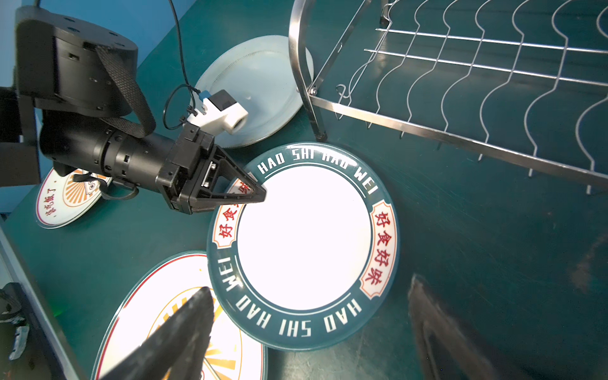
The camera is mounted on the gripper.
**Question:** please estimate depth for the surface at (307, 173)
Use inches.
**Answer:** From the lens, the surface at (307, 173) is about 10.5 in away.

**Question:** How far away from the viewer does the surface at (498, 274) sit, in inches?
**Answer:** In camera coordinates, the surface at (498, 274) has a depth of 7.5 in.

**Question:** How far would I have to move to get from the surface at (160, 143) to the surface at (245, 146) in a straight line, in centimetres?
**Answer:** The surface at (160, 143) and the surface at (245, 146) are 10.9 cm apart.

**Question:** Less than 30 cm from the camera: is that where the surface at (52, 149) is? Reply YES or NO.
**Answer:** YES

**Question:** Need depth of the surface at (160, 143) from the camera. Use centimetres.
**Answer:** The estimated depth of the surface at (160, 143) from the camera is 21.3 cm.

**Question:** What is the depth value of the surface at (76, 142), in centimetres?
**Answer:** The surface at (76, 142) appears at a camera distance of 18.9 cm.

